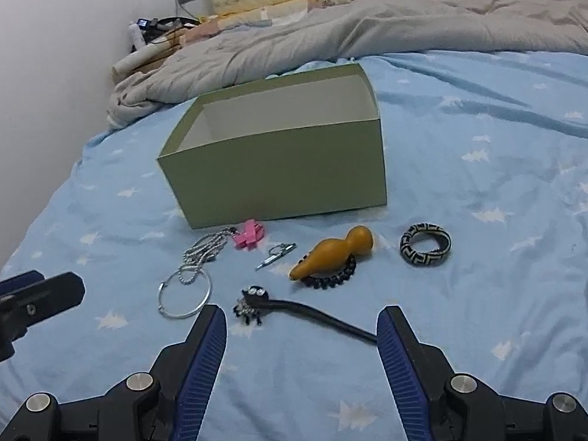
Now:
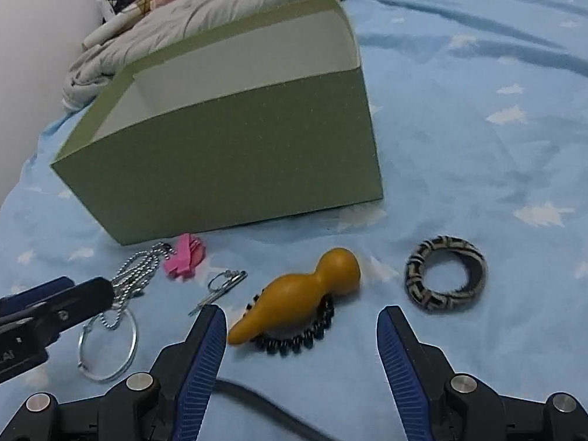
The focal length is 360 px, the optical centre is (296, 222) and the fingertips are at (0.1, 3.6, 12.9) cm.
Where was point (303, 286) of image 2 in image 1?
[338, 246]
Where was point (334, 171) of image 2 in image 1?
[357, 183]
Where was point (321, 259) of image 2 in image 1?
[349, 231]
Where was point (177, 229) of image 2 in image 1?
[241, 218]
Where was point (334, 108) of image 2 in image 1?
[357, 146]
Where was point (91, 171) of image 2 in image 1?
[177, 172]
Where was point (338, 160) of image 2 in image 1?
[360, 176]
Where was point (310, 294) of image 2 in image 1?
[342, 252]
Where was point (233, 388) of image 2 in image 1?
[291, 306]
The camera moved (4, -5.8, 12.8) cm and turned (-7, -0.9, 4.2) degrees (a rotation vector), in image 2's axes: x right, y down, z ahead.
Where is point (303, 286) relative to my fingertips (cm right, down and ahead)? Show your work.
Match in image 1: (338, 246)
Lens distortion: small
With the camera's turn undone = (338, 246) rotated by (7, 0.9, -4.2) degrees = (344, 199)
Shift in y = 199 - 286 = -87 px
Pixels from centre = 199 - 222 = -23 px
Depth = (focal length * move down - pixels from centre * move ahead) / shift = (360 * (-5.8) - (-23) * 12.8) / (-87) = (-2088 - (-294.4)) / (-87) = -1793.6 / (-87) = 20.6 cm
Right of the camera = (x - centre x) * depth / focal length = (303 - 296) * 20.6 / 360 = 0.4 cm
Down from the camera = (y - centre y) * depth / focal length = (286 - 222) * 20.6 / 360 = 3.7 cm
From the fingertips = (right, down, depth) - fingertips = (0.4, 3.7, 20.6) - (0.1, 3.6, 12.9) = (0.3, 0.1, 7.7) cm
Is that point where the fingertips would close? no
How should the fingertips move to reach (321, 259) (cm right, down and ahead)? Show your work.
Match in image 1: (349, 231)
Lens distortion: small
With the camera's turn undone = (349, 231) rotated by (7, 0.9, -4.2) degrees = (354, 183)
Shift in y = 183 - 259 = -76 px
Pixels from centre = 183 - 222 = -39 px
Depth = (focal length * move down - pixels from centre * move ahead) / shift = (360 * (-5.8) - (-39) * 12.8) / (-76) = (-2088 - (-499.2)) / (-76) = -1588.8 / (-76) = 20.9 cm
Right of the camera = (x - centre x) * depth / focal length = (321 - 296) * 20.9 / 360 = 1.5 cm
Down from the camera = (y - centre y) * depth / focal length = (259 - 222) * 20.9 / 360 = 2.1 cm
From the fingertips = (right, down, depth) - fingertips = (1.5, 2.1, 20.9) - (0.1, 3.6, 12.9) = (1.4, -1.5, 8.0) cm
Is that point where the fingertips would close? no
